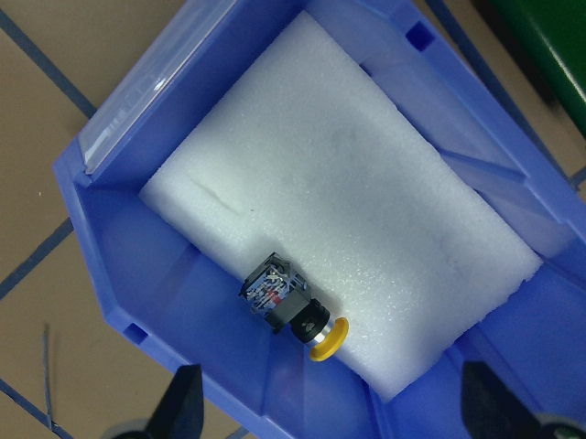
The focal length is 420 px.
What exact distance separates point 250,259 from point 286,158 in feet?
0.260

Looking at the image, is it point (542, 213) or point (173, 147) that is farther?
point (173, 147)

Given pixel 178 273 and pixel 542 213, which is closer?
pixel 542 213

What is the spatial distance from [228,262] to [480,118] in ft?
0.655

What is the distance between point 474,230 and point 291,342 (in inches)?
6.25

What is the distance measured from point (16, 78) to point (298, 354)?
11.18 inches

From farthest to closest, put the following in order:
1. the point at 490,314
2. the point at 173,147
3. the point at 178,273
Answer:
the point at 490,314, the point at 173,147, the point at 178,273

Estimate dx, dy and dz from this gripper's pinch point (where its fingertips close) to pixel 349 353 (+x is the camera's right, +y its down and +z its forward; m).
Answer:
(0.030, 0.049, 0.176)

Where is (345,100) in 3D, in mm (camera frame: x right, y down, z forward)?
(33, -81, 288)

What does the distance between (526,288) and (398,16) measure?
0.242 metres

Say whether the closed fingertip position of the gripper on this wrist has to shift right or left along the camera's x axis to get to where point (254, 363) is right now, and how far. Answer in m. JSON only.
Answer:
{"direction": "left", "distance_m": 0.038}

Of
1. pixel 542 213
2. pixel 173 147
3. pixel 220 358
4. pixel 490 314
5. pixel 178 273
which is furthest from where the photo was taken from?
pixel 490 314

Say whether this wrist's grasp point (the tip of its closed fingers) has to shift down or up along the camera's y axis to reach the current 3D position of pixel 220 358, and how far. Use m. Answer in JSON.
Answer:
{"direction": "down", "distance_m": 0.020}

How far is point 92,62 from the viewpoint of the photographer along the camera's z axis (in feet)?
0.985

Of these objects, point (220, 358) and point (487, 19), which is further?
point (487, 19)

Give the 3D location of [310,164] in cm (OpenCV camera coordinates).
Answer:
(1.0, -3.9, 29.9)

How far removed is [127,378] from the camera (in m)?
0.368

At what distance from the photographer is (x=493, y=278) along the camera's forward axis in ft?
1.062

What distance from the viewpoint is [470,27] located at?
0.980 ft

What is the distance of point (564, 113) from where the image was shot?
1.043 feet

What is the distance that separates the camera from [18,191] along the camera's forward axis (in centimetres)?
32.2

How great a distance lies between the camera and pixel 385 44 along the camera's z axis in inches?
8.05

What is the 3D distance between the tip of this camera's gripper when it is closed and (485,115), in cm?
13.0

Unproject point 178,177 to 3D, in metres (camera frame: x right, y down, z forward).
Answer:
(-0.084, -0.029, 0.300)

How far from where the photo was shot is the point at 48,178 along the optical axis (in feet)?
1.050

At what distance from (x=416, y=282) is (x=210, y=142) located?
0.604 ft

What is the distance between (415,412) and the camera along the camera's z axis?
0.324 m
